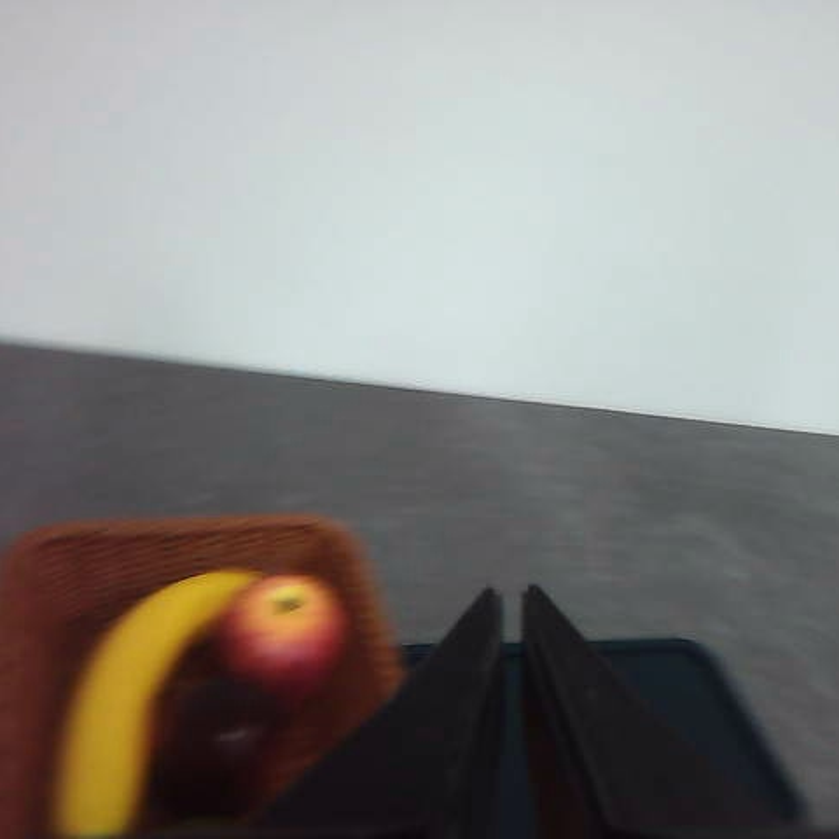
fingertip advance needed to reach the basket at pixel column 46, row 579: 10.8 in
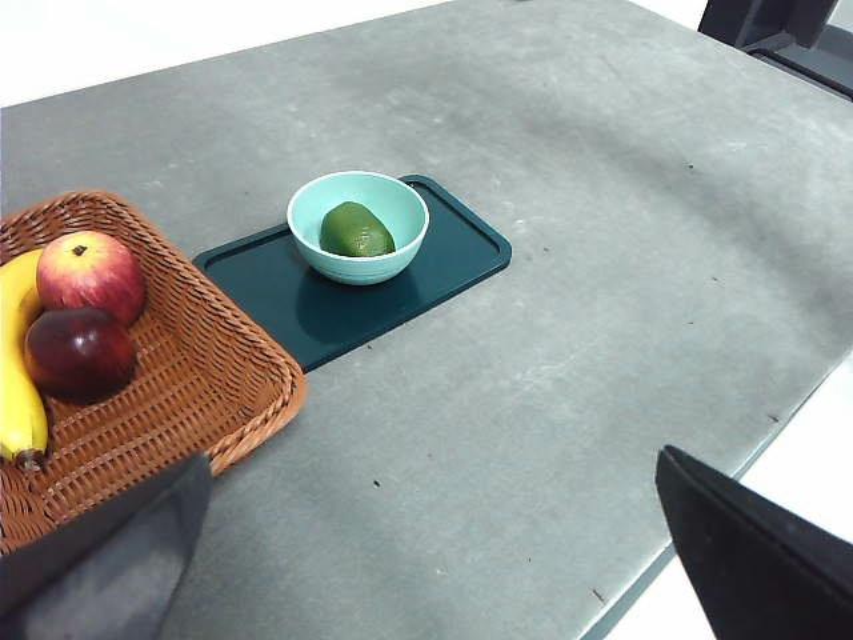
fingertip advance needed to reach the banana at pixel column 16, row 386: 9.7 in
